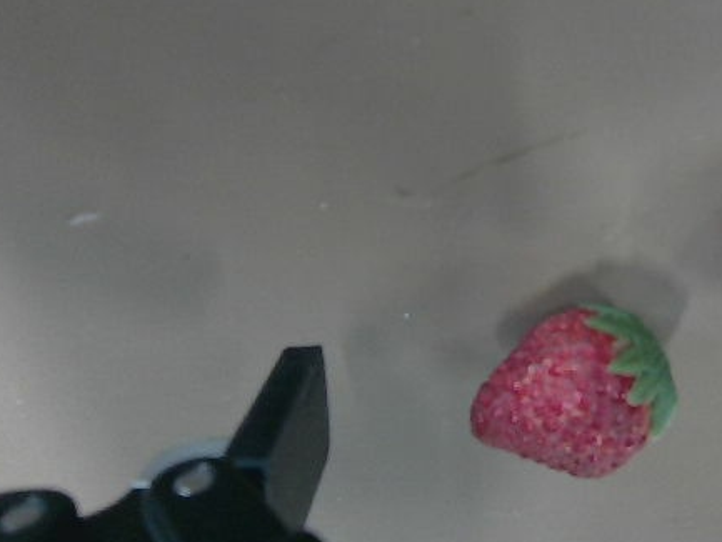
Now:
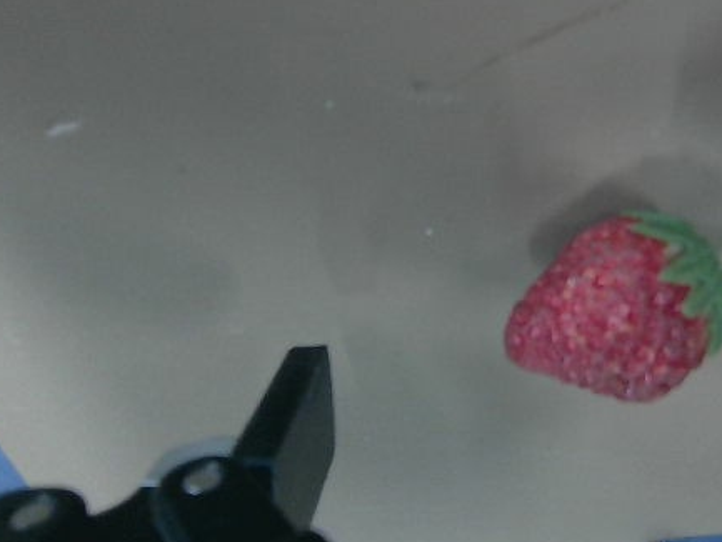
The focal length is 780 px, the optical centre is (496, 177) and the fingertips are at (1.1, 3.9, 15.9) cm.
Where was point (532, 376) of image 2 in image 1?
[494, 450]
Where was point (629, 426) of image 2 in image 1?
[582, 497]
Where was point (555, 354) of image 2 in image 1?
[515, 433]
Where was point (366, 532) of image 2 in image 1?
out of view
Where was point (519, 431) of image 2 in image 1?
[482, 499]
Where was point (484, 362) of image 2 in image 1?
[453, 430]
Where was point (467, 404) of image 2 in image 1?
[435, 472]
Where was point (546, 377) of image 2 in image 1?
[506, 453]
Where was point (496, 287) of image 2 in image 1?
[465, 367]
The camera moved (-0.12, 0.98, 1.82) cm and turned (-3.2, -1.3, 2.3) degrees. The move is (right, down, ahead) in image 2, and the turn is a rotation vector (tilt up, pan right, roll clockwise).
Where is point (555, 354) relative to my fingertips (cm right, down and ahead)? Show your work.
Match in image 1: (515, 433)
Lens distortion: small
Corrected for the turn = (515, 433) rotated by (3.2, 1.3, -2.3) degrees = (542, 384)
Disparity in y = 384 - 354 = 30 px
Pixels from centre = 384 - 177 = 207 px
Depth = (focal length · move down - pixels from centre · move ahead) / disparity = (780 · 0.98 - 207 · 1.82) / 30 = (764.4 - 376.74) / 30 = 387.66 / 30 = 12.9 cm
Right of the camera = (x - centre x) · depth / focal length = (555 - 496) · 12.9 / 780 = 1.0 cm
Down from the camera = (y - centre y) · depth / focal length = (354 - 177) · 12.9 / 780 = 2.9 cm
From the fingertips = (right, down, depth) - fingertips = (1.0, 2.9, 12.9) - (1.1, 3.9, 15.9) = (-0.1, -1.0, -3.0) cm
Between the fingers? maybe
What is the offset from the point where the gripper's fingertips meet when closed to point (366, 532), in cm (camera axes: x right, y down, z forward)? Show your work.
Match in image 1: out of view, so can't triangulate
Depth ≈ 21.2 cm
Right of the camera = (x - centre x) · depth / focal length = (366 - 496) · 21.2 / 780 = -3.5 cm
Down from the camera = (y - centre y) · depth / focal length = (532 - 177) · 21.2 / 780 = 9.6 cm
From the fingertips = (right, down, depth) - fingertips = (-3.5, 9.6, 21.2) - (1.1, 3.9, 15.9) = (-4.6, 5.7, 5.3) cm
Between the fingers? no
